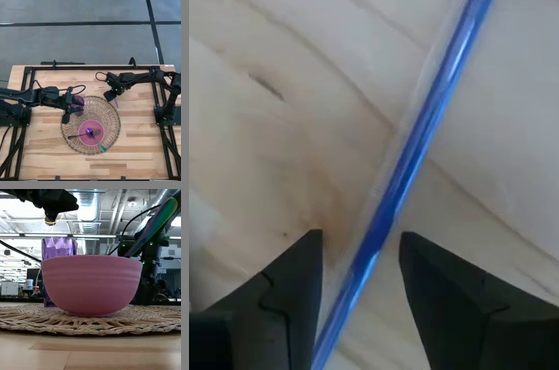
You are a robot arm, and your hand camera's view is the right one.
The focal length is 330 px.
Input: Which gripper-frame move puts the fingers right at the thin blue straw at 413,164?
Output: The thin blue straw at 413,164 is 0.5 inches to the right, 1.1 inches up and 0.1 inches back.
